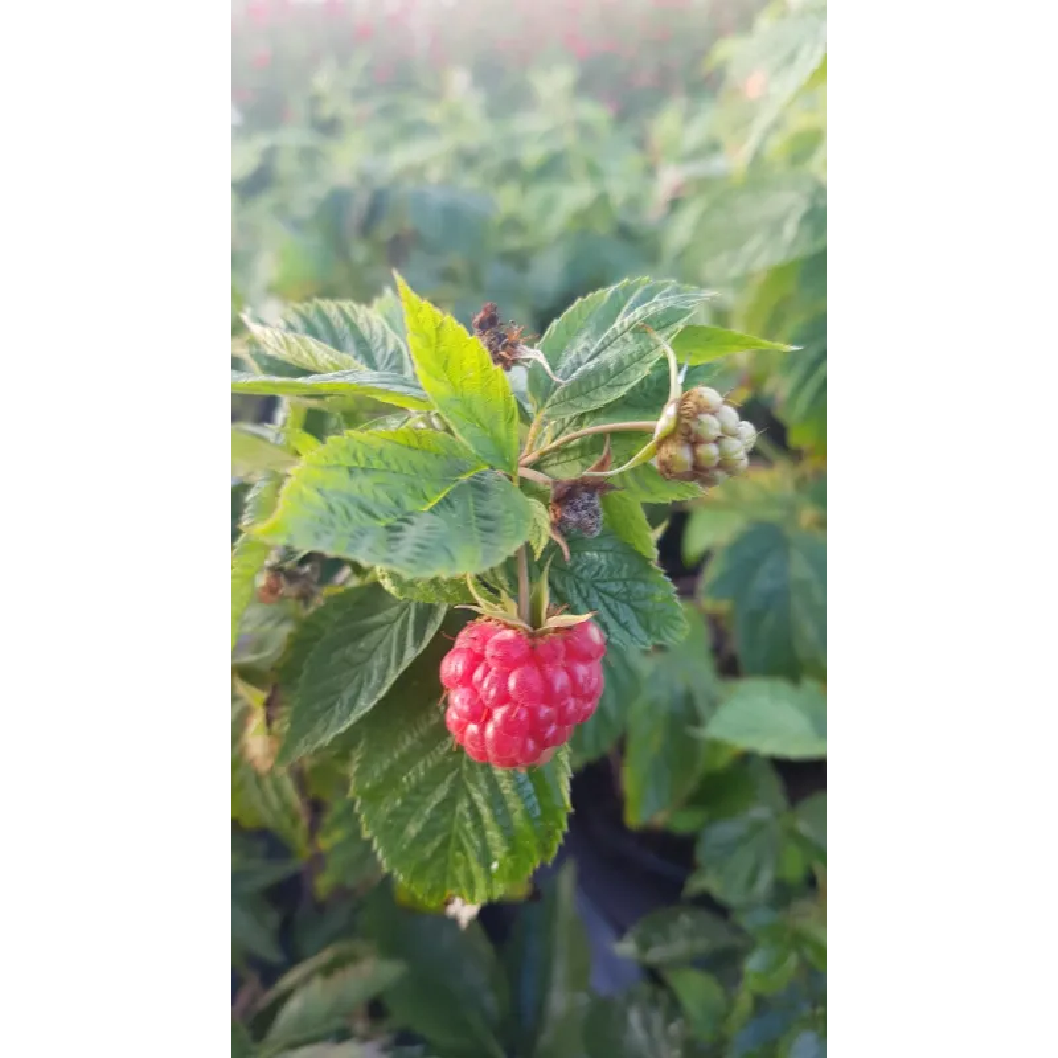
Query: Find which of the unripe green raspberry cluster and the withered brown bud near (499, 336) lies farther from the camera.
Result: The withered brown bud is farther.
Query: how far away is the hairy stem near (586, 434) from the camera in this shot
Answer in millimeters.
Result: 193 mm or so.
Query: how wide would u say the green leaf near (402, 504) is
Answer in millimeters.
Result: Roughly 19 mm.
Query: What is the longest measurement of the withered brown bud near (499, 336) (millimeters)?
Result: About 10 mm, I think.
